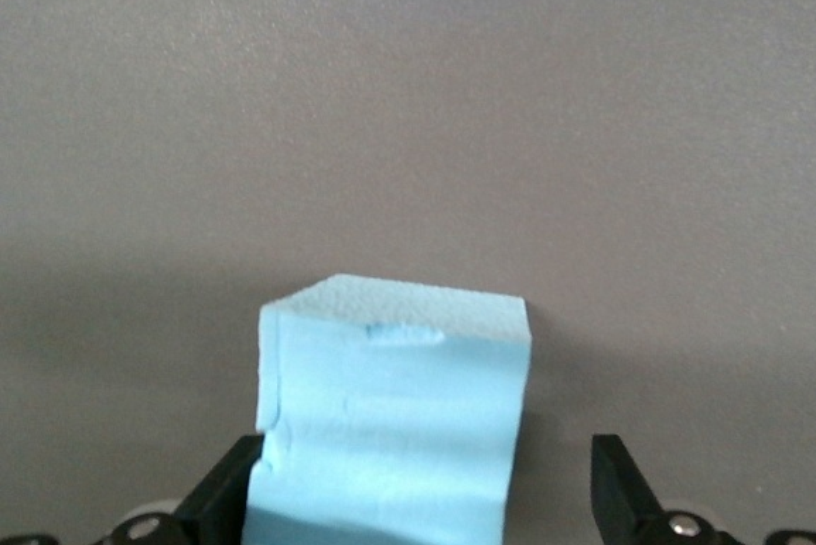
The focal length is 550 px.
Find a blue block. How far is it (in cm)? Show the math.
Location: (393, 380)
Edge pixels: (257, 422), (512, 454)
Span in the image = √((512 - 257)² + (454 - 422)²) = 257 px
Physical span ≈ 5.6 cm
Distance = focal length · physical span / span in the image = 550 · 5.6 / 257 = 12.0 cm
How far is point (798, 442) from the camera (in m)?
0.17
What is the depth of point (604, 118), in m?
0.16
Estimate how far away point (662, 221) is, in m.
0.16
